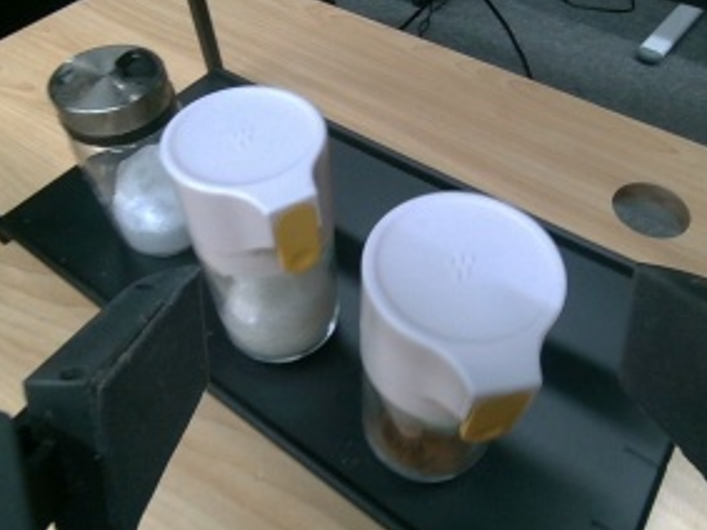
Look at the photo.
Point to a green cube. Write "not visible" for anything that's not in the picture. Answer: not visible
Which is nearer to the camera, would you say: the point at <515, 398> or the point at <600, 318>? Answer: the point at <515, 398>
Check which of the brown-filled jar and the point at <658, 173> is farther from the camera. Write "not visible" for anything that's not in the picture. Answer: the point at <658, 173>
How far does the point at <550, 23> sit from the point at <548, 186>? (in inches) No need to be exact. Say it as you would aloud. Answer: fifty-nine inches
